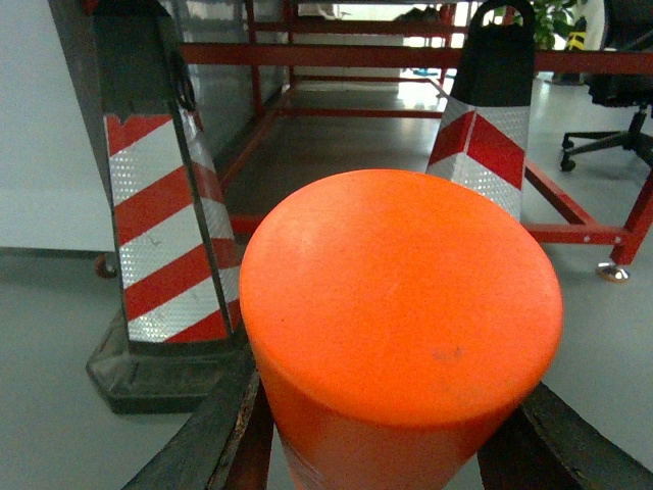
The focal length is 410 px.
1. Tell me: the spot at (128, 337) or the spot at (619, 293), which is nearer the camera?
The spot at (128, 337) sits closer.
2. what is distance between the spot at (128, 337) and the spot at (398, 274)
Round it.
Somewhere around 81 centimeters.
3. I need to know if the spot at (408, 294) is closer than 4 centimeters to the camera. Return a boolean.
false
4. Work out how far the spot at (398, 274) is from the camera's viewpoint. Round it.
Estimated at 6 centimeters.
